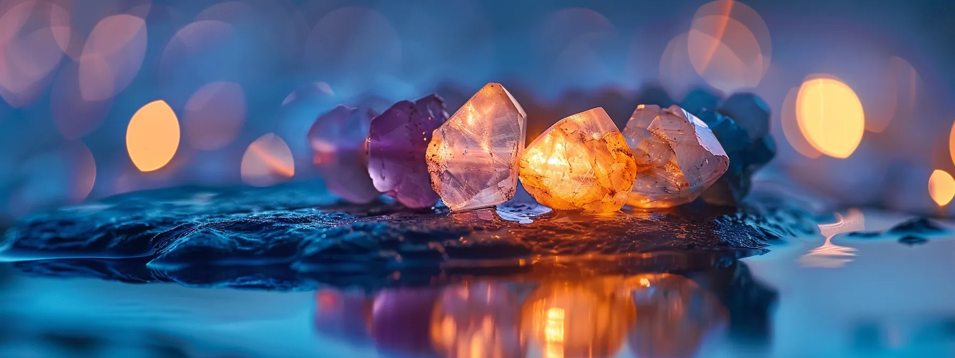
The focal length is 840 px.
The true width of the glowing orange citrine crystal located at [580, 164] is 2.2 cm.
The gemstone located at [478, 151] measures 1.8 cm across.
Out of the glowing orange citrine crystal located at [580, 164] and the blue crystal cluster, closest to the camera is the glowing orange citrine crystal.
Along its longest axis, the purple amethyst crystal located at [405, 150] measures 2.1 cm.
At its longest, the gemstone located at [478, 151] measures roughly 2.6 cm.
